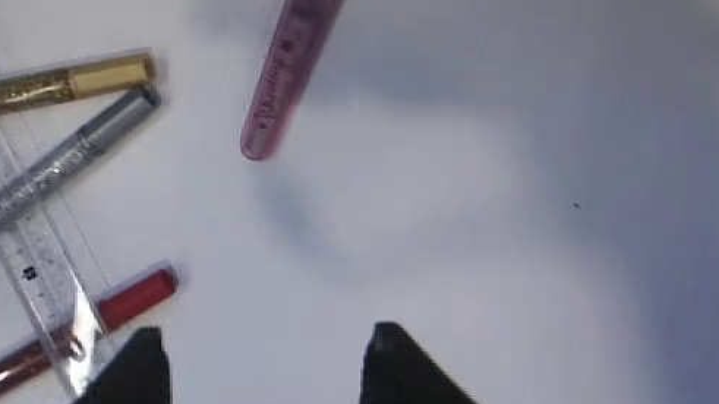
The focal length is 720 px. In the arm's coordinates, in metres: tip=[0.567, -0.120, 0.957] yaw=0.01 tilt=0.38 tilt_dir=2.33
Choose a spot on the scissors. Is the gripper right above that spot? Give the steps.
Scissors: pixel (324, 3)
Where the gripper would land: (362, 197)
Error right in the image ≈ -0.015 m
Error up in the image ≈ 0.074 m
Image right, in the arm's axes = (cos(yaw), sin(yaw)) = (cos(0.01), sin(0.01)) = (1.000, 0.010)
Image up, in the arm's axes = (-sin(yaw), cos(yaw)) = (-0.010, 1.000)
Move = error right × image right + error up × image up = -0.015 × (1.000, 0.010) + 0.074 × (-0.010, 1.000) = (-0.016, 0.074) m
New position = tip + move = (0.567, -0.120) + (-0.016, 0.074) = (0.551, -0.046) m
Distance to move = √((-0.016)² + 0.074²) = 0.076 m
Lined up (within 0.02 m)? 0.076 ≥ 0.02, so no
